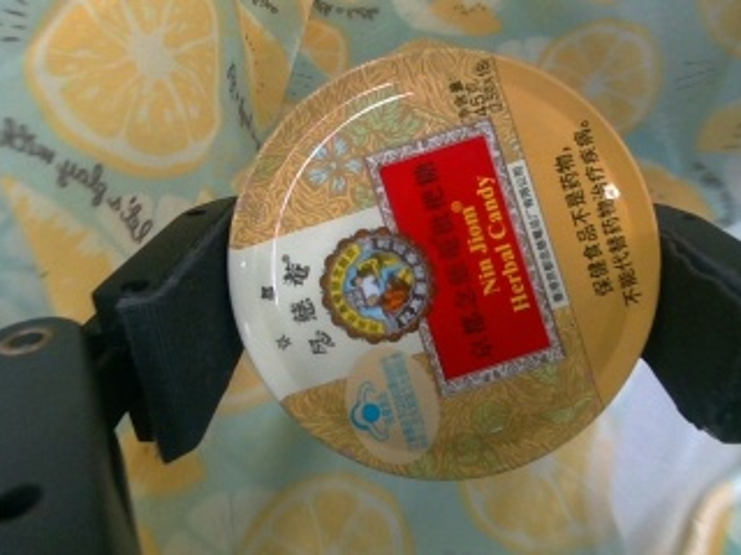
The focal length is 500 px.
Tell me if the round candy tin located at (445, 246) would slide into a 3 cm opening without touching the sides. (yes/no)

no

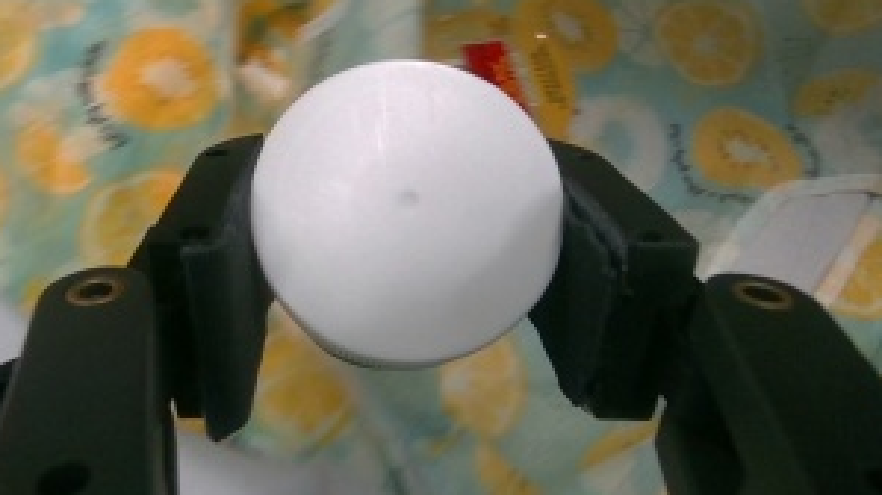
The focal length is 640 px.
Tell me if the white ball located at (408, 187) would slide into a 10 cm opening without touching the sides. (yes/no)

yes

